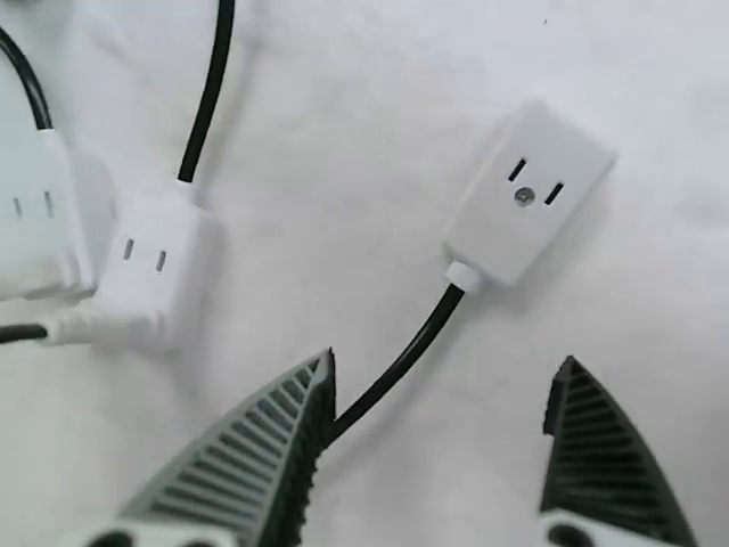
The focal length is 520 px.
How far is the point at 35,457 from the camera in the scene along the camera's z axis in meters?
0.190

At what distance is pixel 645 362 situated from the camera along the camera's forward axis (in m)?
0.154

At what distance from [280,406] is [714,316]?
0.126 meters

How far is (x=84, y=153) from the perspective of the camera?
6.33 inches

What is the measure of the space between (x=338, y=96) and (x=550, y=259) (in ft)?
0.253

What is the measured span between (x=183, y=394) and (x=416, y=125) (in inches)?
4.57

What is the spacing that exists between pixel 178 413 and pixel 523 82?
5.92 inches

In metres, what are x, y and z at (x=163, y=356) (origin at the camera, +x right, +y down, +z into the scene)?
(-0.063, 0.030, 0.174)

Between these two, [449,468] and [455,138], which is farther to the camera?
[449,468]

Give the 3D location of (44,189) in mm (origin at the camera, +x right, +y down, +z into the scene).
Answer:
(-97, -24, 164)

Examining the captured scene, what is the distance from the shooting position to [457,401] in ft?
0.538

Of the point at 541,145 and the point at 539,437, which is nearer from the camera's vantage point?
the point at 541,145

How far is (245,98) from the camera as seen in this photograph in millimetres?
152

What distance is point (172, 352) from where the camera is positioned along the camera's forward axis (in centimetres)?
17.3

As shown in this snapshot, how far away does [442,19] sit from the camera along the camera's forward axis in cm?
14.1

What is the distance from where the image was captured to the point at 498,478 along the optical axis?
0.551 feet
